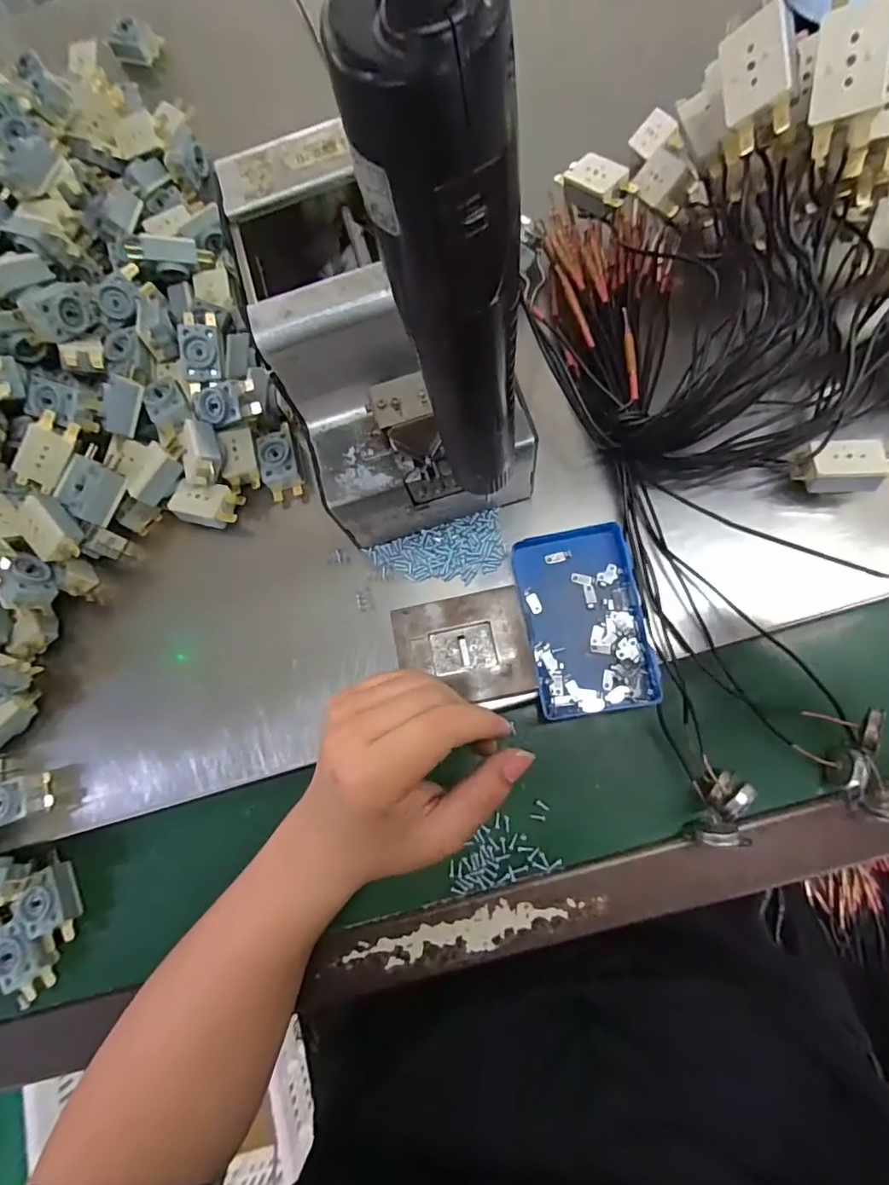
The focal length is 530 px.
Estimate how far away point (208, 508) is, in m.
0.36
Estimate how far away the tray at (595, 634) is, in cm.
33.9
